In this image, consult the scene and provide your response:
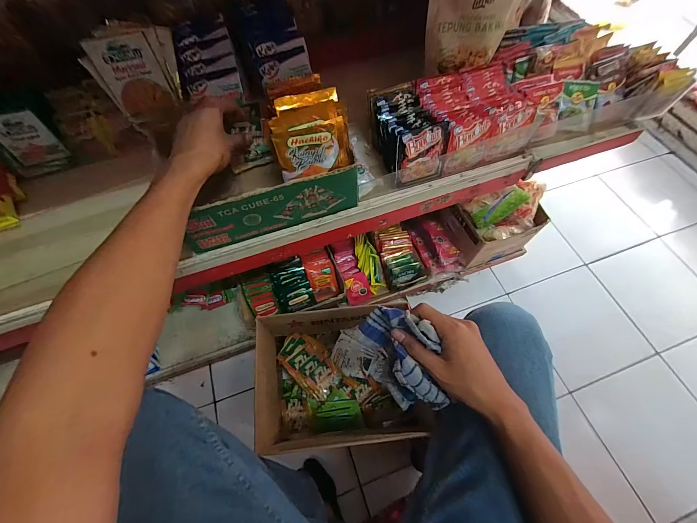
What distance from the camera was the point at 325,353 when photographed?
0.72 meters

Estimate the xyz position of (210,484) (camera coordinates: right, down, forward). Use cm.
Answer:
(-16.7, 27.0, 36.0)

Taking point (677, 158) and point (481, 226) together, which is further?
point (677, 158)

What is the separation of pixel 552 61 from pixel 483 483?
650 mm

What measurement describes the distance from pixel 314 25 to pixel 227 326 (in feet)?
2.42

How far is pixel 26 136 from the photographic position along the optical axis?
18.00 inches

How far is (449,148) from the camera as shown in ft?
1.47

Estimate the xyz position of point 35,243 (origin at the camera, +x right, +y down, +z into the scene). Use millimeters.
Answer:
(-493, -29, 468)

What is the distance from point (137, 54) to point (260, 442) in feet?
2.10

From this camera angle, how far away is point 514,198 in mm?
762

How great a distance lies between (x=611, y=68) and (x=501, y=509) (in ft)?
2.26

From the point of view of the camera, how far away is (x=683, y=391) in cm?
79.5

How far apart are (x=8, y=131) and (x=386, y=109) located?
567 millimetres

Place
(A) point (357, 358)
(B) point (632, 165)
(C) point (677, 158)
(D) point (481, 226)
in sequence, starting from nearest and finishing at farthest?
(A) point (357, 358) < (D) point (481, 226) < (C) point (677, 158) < (B) point (632, 165)

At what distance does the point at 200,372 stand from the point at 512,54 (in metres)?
1.03

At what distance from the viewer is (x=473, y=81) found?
19.04 inches

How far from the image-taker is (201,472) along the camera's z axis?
0.36 meters

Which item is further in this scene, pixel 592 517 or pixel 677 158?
pixel 677 158

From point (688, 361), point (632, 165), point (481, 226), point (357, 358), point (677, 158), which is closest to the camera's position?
point (357, 358)

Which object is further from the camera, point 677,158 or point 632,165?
point 632,165

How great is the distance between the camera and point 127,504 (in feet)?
1.04

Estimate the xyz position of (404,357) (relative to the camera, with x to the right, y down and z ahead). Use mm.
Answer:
(66, 113, 351)

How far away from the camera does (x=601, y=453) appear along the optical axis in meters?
0.73
